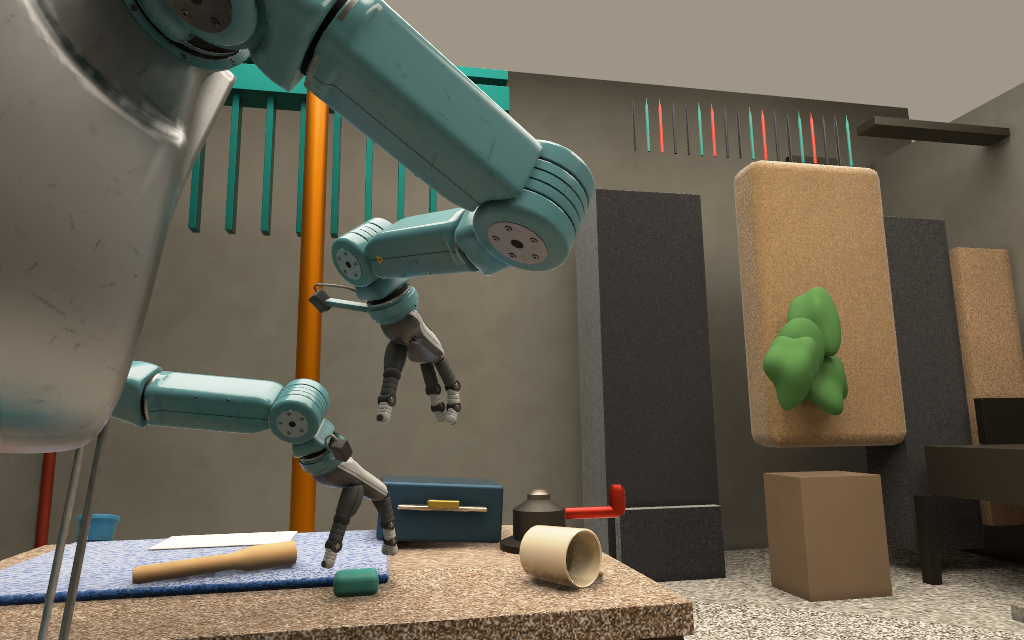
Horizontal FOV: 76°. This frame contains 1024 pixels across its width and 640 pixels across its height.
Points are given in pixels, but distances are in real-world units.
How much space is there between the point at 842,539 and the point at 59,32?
276.4 centimetres

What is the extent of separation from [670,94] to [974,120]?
1525mm

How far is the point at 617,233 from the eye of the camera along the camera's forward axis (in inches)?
120.05

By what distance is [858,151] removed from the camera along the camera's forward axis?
399.3 centimetres

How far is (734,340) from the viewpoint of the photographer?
11.903ft

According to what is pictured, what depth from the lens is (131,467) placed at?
2.95 metres

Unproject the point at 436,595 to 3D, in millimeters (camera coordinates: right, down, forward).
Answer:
(-102, 373, 885)

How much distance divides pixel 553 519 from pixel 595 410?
6.064 ft

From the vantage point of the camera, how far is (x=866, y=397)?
2.87 meters

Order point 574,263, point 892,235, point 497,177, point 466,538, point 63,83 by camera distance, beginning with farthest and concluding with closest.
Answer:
point 574,263 > point 892,235 > point 466,538 > point 497,177 > point 63,83

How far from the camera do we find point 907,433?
9.486ft

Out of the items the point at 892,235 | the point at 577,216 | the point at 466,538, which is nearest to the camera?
the point at 577,216

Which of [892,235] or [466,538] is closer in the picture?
[466,538]

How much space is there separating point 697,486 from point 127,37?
285.3 centimetres

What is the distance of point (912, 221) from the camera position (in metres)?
3.08

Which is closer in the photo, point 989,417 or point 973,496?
point 973,496

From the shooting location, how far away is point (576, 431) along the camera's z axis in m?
3.37

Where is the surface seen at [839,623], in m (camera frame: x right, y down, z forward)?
(1.079, 1.000, 2.155)

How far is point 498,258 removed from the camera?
616 millimetres

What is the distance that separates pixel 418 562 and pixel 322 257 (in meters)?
1.31

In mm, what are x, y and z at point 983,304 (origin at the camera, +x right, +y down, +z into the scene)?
(2176, -72, 3020)

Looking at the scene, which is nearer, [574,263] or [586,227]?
[586,227]

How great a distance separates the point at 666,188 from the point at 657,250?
2.537ft
